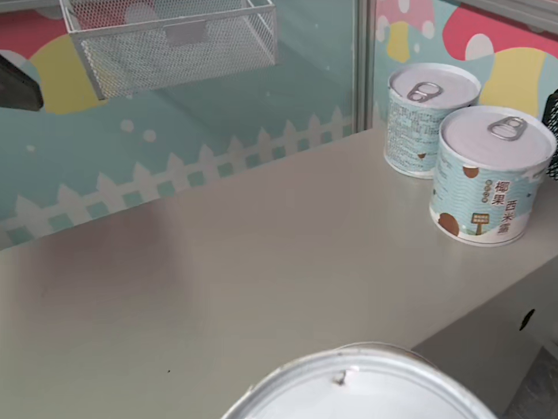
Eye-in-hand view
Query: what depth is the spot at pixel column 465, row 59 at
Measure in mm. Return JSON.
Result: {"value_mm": 595}
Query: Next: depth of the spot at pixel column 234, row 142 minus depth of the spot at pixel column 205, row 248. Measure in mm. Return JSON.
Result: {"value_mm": 548}
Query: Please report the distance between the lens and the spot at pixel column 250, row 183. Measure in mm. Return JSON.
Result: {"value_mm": 338}
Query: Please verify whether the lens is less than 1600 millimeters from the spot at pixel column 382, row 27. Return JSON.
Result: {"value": true}
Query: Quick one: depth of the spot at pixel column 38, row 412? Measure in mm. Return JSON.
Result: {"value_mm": 215}
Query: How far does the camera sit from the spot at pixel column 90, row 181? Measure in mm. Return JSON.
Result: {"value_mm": 771}
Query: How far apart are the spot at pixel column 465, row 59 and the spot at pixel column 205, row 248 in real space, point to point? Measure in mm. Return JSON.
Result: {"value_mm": 529}
